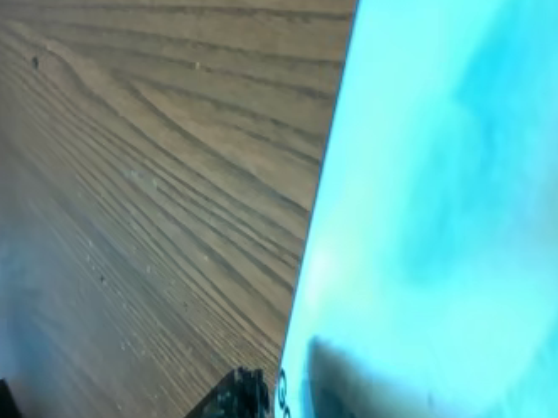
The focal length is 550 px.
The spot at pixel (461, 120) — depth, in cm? ~8.0 centimeters.
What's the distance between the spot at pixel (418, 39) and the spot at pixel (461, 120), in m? ~0.015 meters.
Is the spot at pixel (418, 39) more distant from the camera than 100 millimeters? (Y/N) N.
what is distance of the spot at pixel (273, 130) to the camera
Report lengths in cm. ~12.8 centimeters.
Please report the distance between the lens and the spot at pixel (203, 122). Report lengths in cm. ~15.5 centimeters.
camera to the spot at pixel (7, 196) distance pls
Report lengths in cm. ~38.8 centimeters.
